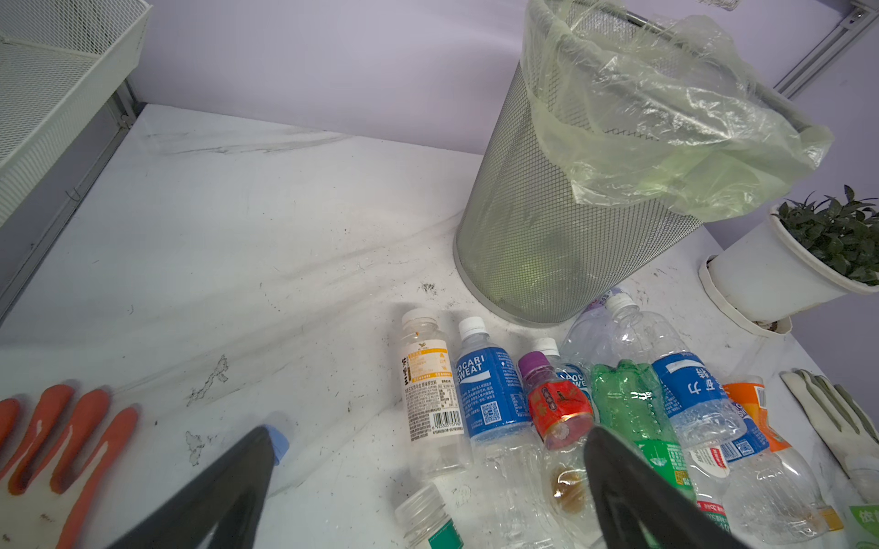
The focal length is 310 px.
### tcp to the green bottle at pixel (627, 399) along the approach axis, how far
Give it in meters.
0.144 m or so.

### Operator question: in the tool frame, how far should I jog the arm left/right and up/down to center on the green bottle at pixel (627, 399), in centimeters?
Move the gripper 18.7 cm right and 14.4 cm down.

